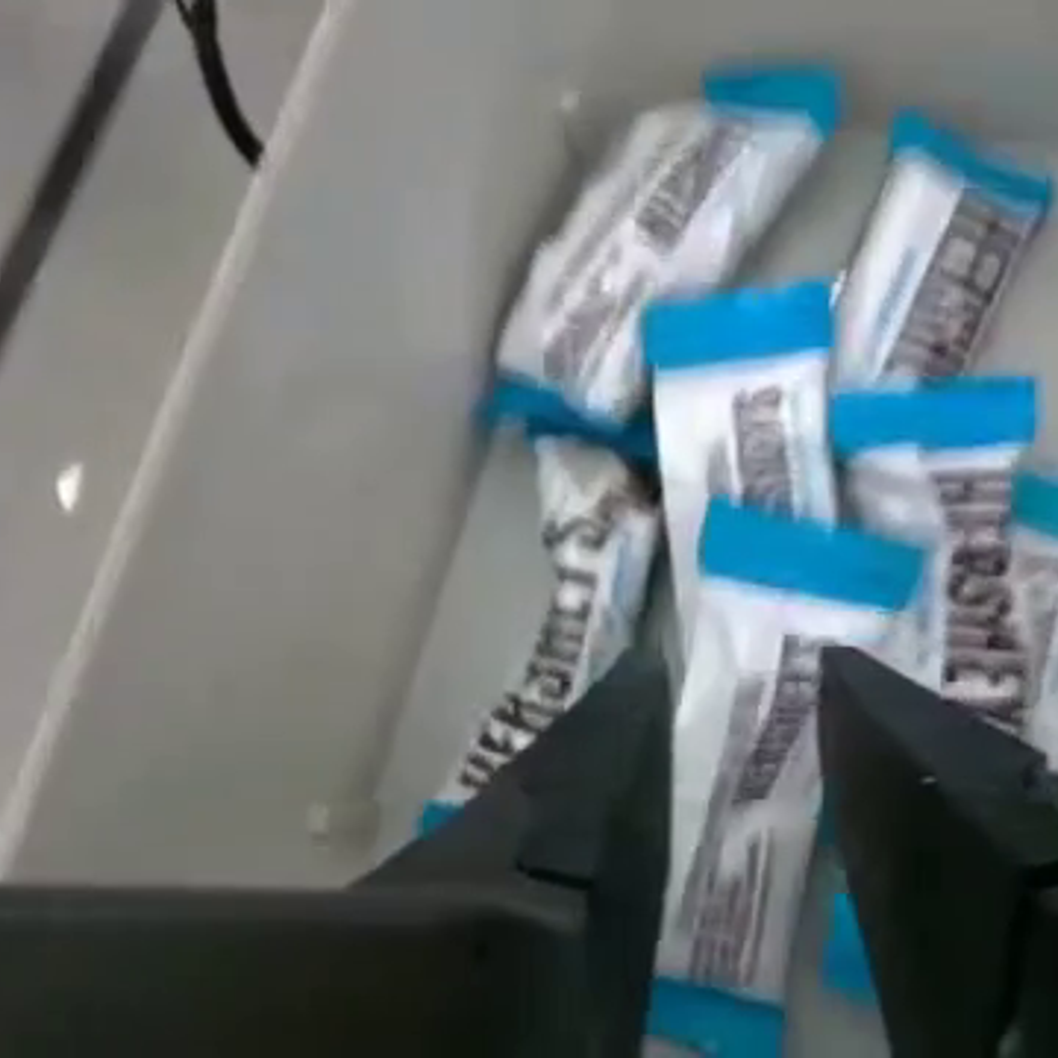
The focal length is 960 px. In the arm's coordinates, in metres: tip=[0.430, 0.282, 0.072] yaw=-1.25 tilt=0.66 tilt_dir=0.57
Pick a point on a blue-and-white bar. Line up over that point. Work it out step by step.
Blue-and-white bar: at (745, 733)
Going straight down, the gripper lands at: (774, 727)
Error right in the picture ≈ -0.004 m
Error up in the picture ≈ -0.001 m
Picture right, in the arm's axes = (cos(yaw), sin(yaw)) = (cos(-1.25), sin(-1.25)) = (0.315, -0.949)
Picture up, in the arm's axes = (-sin(yaw), cos(yaw)) = (0.949, 0.315)
Move = error right × picture right + error up × picture up = -0.004 × (0.315, -0.949) + (-0.001) × (0.949, 0.315) = (-0.002, 0.003) m
Goal = tip + move = (0.430, 0.282) + (-0.002, 0.003) = (0.428, 0.285) m
Length of the move = √((-0.002)² + 0.003²) = 0.004 m
Lined up already (within 0.02 m)? 0.004 < 0.02, so yes
